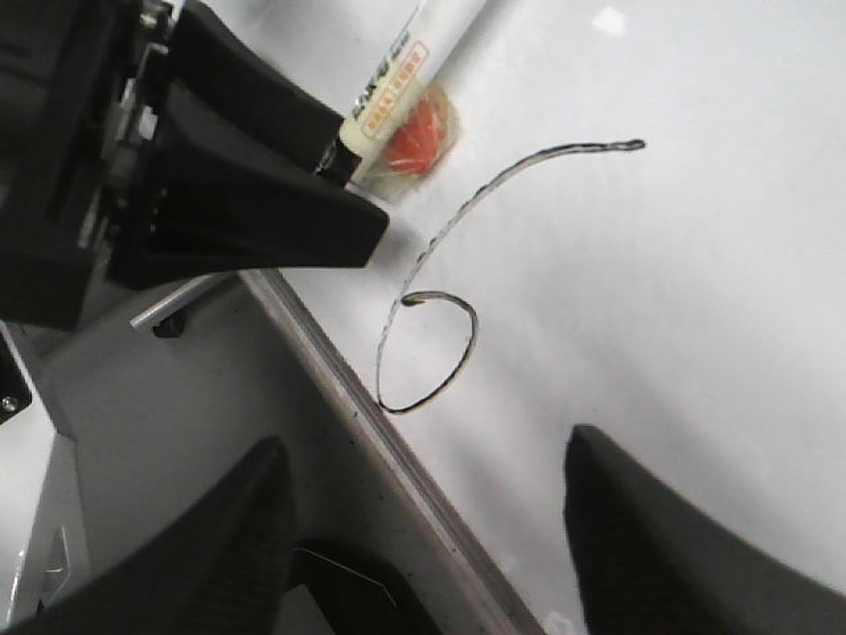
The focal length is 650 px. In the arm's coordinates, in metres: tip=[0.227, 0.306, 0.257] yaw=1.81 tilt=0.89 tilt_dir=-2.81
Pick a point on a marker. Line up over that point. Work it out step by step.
Marker: pixel (439, 23)
Where the gripper would land: (477, 577)
Gap right in the image ≈ 0.005 m (measured parallel to the ground, though from here the point appears left of the landing spot)
Gap up in the image ≈ 0.138 m
Image right, in the arm's axes = (cos(yaw), sin(yaw)) = (cos(1.81), sin(1.81)) = (-0.237, 0.972)
Image up, in the arm's axes = (-sin(yaw), cos(yaw)) = (-0.972, -0.237)
Move = gap right · image right + gap up · image up = 0.005 · (-0.237, 0.972) + 0.138 · (-0.972, -0.237) = (-0.135, -0.028) m
New position = tip + move = (0.227, 0.306) + (-0.135, -0.028) = (0.092, 0.278) m
Distance to move = √((-0.135)² + (-0.028)²) = 0.138 m
Lined up before the move (within 0.02 m)? 0.138 ≥ 0.02, so no
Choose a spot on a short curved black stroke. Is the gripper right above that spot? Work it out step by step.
Short curved black stroke: pixel (406, 298)
Where the gripper would land: (477, 577)
Gap right in the image ≈ -0.019 m
Gap up in the image ≈ 0.092 m
Image right, in the arm's axes = (cos(yaw), sin(yaw)) = (cos(1.81), sin(1.81)) = (-0.237, 0.972)
Image up, in the arm's axes = (-sin(yaw), cos(yaw)) = (-0.972, -0.237)
Move = gap right · image right + gap up · image up = -0.019 · (-0.237, 0.972) + 0.092 · (-0.972, -0.237) = (-0.085, -0.040) m
New position = tip + move = (0.227, 0.306) + (-0.085, -0.040) = (0.142, 0.266) m
Distance to move = √((-0.085)² + (-0.040)²) = 0.094 m
Lined up (within 0.02 m)? 0.094 ≥ 0.02, so no
